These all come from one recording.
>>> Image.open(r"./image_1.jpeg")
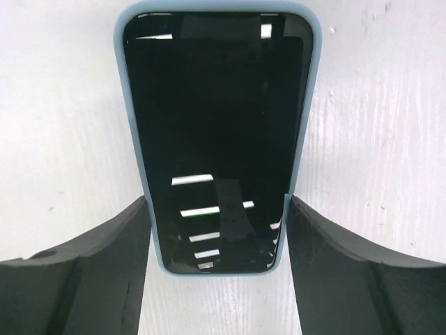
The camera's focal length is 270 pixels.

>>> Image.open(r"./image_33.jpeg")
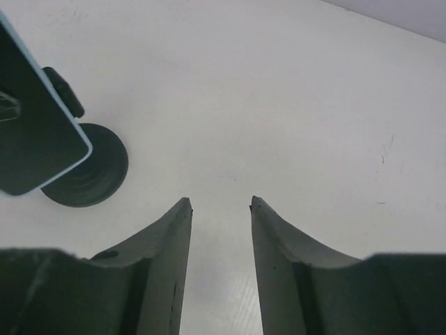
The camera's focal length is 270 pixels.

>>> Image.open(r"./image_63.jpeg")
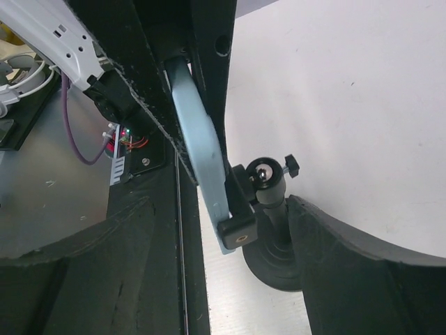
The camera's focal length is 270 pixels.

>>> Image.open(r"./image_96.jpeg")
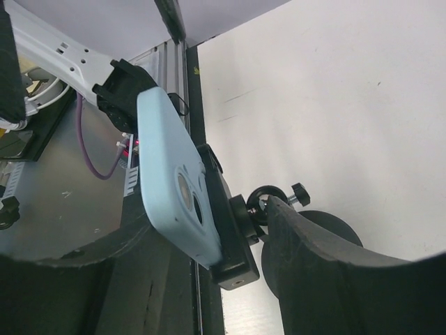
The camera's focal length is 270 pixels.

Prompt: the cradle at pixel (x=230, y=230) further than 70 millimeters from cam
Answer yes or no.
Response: yes

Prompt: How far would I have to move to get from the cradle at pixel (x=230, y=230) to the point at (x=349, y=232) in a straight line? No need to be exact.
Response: around 200 millimeters

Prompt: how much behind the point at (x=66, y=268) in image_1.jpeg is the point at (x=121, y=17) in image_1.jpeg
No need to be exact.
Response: around 29 millimeters

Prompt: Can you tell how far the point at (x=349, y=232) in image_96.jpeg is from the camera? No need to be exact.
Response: around 299 millimeters

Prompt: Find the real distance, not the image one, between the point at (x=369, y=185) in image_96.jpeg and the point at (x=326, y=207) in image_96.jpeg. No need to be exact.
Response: around 56 millimeters

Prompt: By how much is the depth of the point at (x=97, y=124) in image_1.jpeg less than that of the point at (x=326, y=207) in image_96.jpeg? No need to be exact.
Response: 149 millimeters

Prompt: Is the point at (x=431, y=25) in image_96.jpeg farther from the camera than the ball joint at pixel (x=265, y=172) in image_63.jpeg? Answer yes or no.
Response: yes

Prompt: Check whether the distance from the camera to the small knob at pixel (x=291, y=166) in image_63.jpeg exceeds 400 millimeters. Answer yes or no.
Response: no

